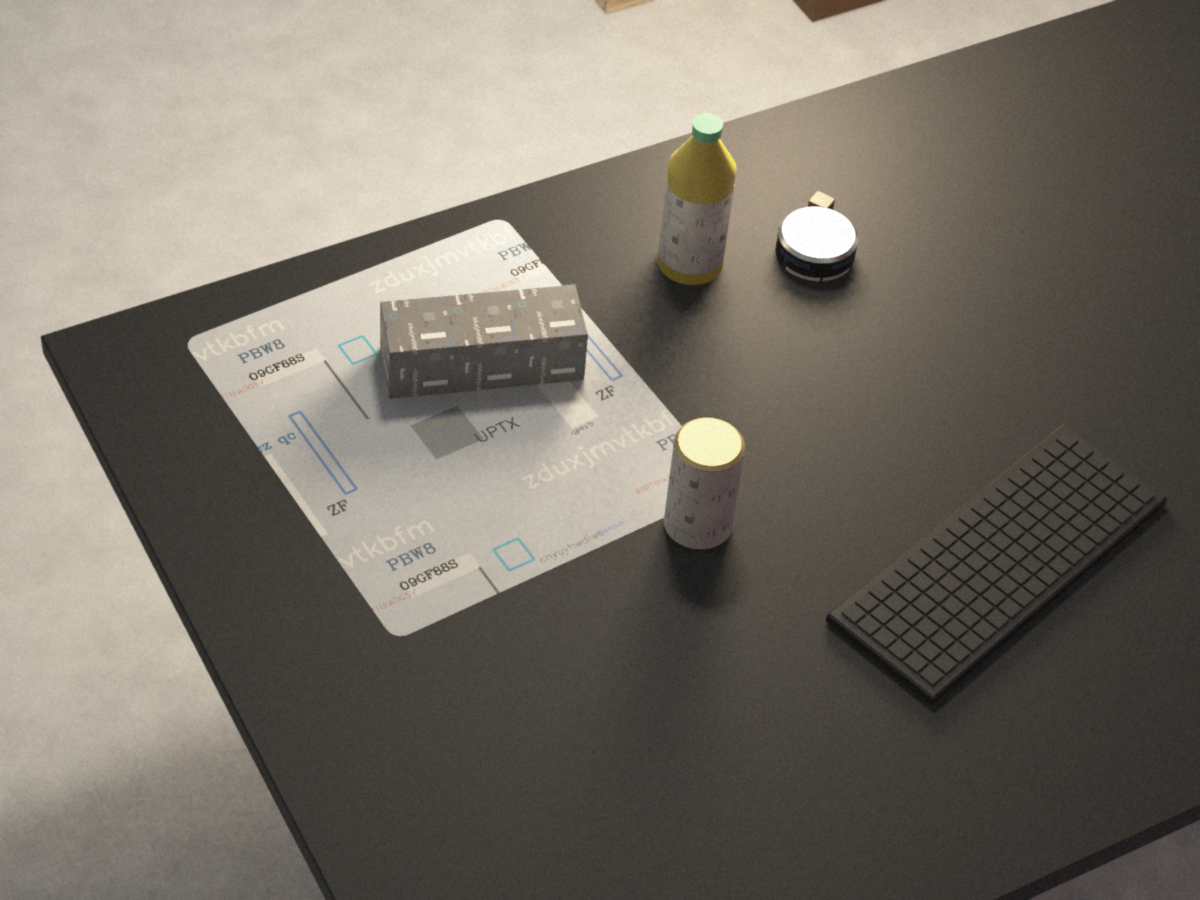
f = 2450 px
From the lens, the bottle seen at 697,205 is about 2.49 m away.
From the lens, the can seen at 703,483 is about 2.26 m away.
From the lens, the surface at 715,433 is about 2.27 m away.
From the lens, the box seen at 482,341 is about 2.40 m away.
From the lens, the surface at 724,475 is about 2.25 m away.
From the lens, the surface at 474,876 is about 2.08 m away.
